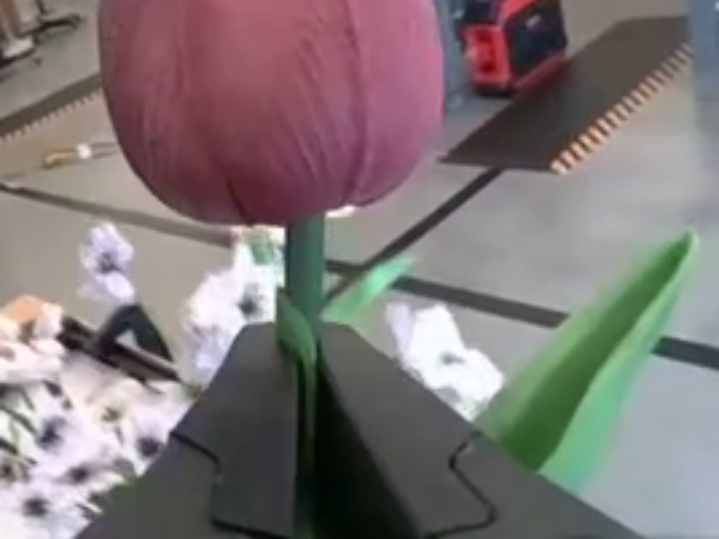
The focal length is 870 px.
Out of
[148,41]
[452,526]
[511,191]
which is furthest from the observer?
[511,191]

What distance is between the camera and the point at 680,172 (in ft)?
8.433

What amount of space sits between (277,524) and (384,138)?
4.3 cm

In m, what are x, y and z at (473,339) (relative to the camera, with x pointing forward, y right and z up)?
(2.095, 0.249, -0.158)

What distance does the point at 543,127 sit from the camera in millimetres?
2989

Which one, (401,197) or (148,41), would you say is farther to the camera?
(401,197)

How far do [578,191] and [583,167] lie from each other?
0.141m

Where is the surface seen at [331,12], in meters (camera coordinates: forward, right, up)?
(0.085, -0.003, 0.025)

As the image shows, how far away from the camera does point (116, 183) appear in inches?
139.05

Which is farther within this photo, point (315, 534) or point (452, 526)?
point (315, 534)

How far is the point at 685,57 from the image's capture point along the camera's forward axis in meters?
3.254

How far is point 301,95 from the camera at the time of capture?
8.6cm

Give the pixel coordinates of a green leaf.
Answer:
[591,368]

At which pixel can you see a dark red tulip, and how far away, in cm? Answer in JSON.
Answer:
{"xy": [272, 1], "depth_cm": 8.4}

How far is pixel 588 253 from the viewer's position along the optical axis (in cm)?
231.4

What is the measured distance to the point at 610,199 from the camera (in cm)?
251.6

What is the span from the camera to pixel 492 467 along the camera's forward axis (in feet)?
0.243

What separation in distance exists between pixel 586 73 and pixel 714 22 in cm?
52.0
